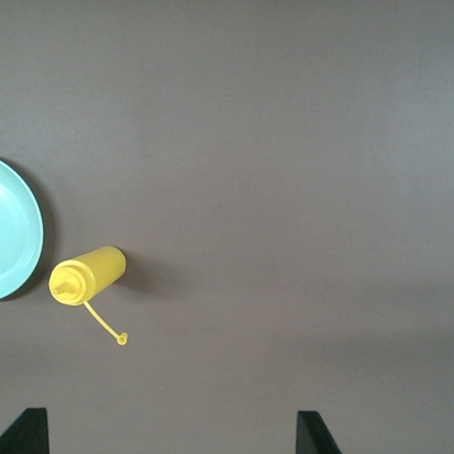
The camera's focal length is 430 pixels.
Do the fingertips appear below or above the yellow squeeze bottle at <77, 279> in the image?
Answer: below
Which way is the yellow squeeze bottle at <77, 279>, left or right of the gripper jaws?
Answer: left
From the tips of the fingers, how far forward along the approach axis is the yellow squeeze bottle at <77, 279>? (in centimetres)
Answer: 26.5
